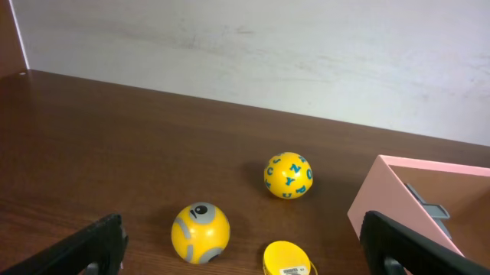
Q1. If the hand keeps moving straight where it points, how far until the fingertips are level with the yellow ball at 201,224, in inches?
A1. Around 3.9 inches to go.

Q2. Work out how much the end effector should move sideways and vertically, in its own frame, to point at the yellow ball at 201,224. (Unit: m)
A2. It's 0.040 metres left and 0.099 metres down.

